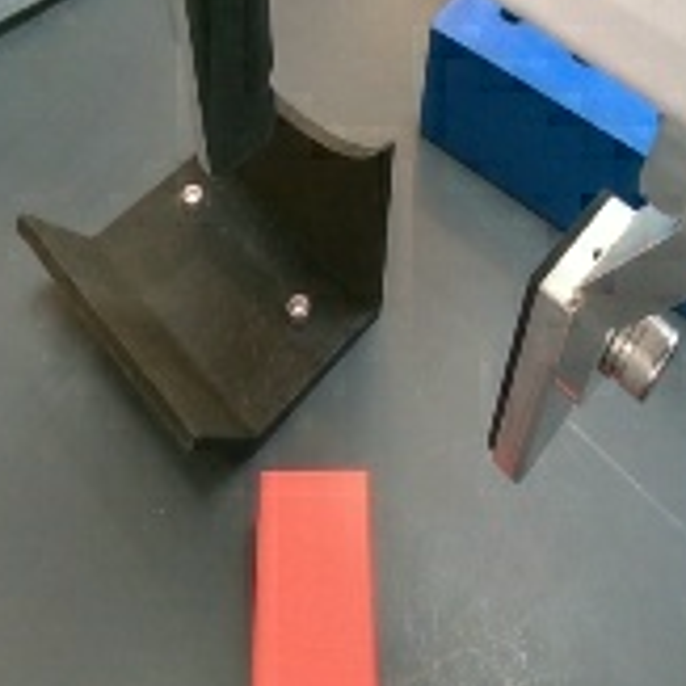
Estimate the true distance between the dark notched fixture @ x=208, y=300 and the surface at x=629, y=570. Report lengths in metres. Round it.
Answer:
0.20
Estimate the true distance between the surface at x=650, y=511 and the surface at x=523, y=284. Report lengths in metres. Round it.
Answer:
0.10
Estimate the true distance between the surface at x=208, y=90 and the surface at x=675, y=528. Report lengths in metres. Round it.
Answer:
0.22
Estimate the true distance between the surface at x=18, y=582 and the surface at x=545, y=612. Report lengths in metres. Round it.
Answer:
0.20
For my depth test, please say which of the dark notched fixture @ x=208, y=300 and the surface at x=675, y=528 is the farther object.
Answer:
dark notched fixture @ x=208, y=300
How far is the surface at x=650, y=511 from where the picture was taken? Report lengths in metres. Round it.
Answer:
0.26
